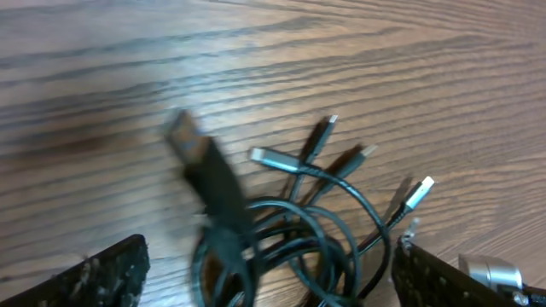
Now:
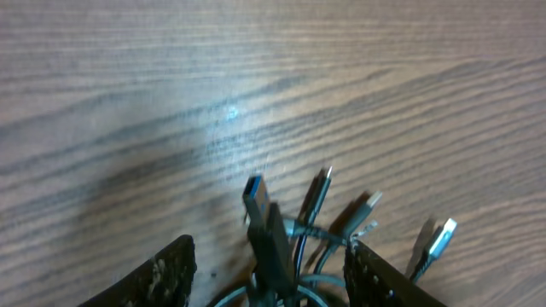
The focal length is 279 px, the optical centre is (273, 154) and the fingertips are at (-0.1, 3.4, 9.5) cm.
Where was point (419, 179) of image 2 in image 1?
[407, 139]
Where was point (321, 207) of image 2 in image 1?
[321, 151]
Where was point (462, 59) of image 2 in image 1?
[464, 31]
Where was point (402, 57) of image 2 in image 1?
[413, 18]
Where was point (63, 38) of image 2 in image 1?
out of view
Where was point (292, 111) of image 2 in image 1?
[305, 52]
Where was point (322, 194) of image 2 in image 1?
[322, 139]
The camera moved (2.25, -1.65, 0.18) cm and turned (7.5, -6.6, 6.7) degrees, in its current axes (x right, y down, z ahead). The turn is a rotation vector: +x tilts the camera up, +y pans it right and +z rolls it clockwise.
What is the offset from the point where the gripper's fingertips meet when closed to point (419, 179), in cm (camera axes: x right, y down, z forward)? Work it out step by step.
Match in image 1: (407, 139)
Lens distortion: small
Without the rotation = (407, 139) rotated by (-7.5, 6.6, -6.7) degrees = (448, 157)
Disparity in x = 448 - 419 = 29 px
Pixels from centre = 448 - 273 = 175 px
Depth = (focal length * move right - pixels from centre * move ahead) / disparity = (279 * 2.25 - 175 * 0.18) / 29 = (627.75 - 31.5) / 29 = 596.25 / 29 = 20.6 cm
Right of the camera = (x - centre x) * depth / focal length = (419 - 273) * 20.6 / 279 = 10.8 cm
Down from the camera = (y - centre y) * depth / focal length = (179 - 154) * 20.6 / 279 = 1.8 cm
Offset = (right, down, depth) - fingertips = (10.8, 1.8, 20.6) - (-0.1, 3.4, 9.5) = (10.9, -1.6, 11.1) cm
Would the fingertips close on that exact spot? no
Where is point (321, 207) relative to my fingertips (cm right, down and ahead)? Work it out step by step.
Match in image 1: (321, 151)
Lens distortion: small
Without the rotation = (321, 151) rotated by (-7.5, 6.6, -6.7) degrees = (357, 180)
Disparity in x = 357 - 321 = 36 px
Pixels from centre = 357 - 273 = 84 px
Depth = (focal length * move right - pixels from centre * move ahead) / disparity = (279 * 2.25 - 84 * 0.18) / 36 = (627.75 - 15.12) / 36 = 612.63 / 36 = 17.0 cm
Right of the camera = (x - centre x) * depth / focal length = (321 - 273) * 17.0 / 279 = 2.9 cm
Down from the camera = (y - centre y) * depth / focal length = (207 - 154) * 17.0 / 279 = 3.2 cm
Offset = (right, down, depth) - fingertips = (2.9, 3.2, 17.0) - (-0.1, 3.4, 9.5) = (3.0, -0.2, 7.5) cm
Would the fingertips close on that exact spot? no
